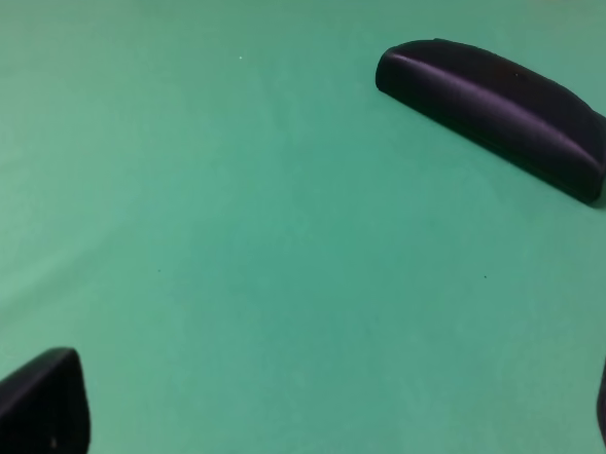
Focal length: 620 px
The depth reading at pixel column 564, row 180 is forty-one centimetres.
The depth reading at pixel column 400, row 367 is thirty-six centimetres.
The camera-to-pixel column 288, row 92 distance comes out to forty-eight centimetres.
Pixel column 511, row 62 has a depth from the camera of forty-four centimetres.
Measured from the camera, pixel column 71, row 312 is thirty-eight centimetres away.
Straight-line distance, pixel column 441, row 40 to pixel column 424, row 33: five centimetres.
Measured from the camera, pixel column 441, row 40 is forty-seven centimetres away.
